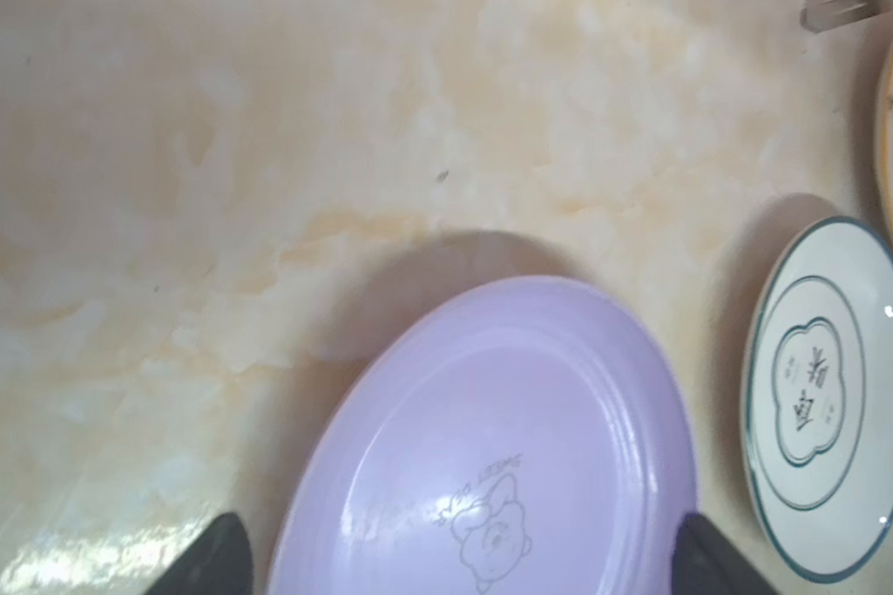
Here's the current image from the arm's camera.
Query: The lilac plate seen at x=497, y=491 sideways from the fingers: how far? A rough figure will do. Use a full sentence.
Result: The TCP must translate sideways to align with the lilac plate seen at x=497, y=491, by 2 cm to the right.
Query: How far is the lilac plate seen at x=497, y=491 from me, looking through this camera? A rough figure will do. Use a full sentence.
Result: Measured from the camera, the lilac plate seen at x=497, y=491 is 25 cm away.
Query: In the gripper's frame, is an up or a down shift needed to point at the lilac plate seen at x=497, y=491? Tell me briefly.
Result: It's down.
